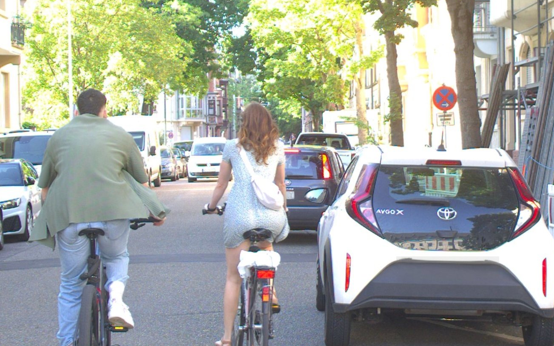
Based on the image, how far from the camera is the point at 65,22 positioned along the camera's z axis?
67.9 m

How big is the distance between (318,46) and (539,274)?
61.5 meters

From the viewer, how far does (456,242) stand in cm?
1036

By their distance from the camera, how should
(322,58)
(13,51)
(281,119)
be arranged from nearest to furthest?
(281,119), (13,51), (322,58)

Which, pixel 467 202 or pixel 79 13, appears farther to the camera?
pixel 79 13

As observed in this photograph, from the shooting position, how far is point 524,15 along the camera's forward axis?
1291 inches

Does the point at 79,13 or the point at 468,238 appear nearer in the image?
the point at 468,238

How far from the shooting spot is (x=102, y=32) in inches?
2771

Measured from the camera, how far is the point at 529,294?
10.4 meters

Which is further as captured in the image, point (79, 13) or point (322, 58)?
point (322, 58)

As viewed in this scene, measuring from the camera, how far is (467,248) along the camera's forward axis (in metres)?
10.4

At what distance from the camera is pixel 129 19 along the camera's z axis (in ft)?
222

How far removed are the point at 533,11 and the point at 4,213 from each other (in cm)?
1519

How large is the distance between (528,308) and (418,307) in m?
0.79

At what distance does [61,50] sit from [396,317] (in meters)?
60.7

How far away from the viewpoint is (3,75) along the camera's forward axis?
4524 cm

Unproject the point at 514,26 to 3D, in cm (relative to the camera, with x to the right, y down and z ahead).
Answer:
(562, -345, 3433)

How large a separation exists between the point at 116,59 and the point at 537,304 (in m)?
58.2

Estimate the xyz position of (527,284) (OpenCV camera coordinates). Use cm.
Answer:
(179, 79, 1037)

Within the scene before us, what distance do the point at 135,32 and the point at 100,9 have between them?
6.16 ft

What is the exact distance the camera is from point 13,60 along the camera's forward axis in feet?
149

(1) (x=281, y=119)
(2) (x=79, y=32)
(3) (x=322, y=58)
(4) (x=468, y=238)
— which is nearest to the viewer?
(1) (x=281, y=119)

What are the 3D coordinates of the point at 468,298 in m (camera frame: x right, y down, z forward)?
(1.36, 0.88, 10.33)
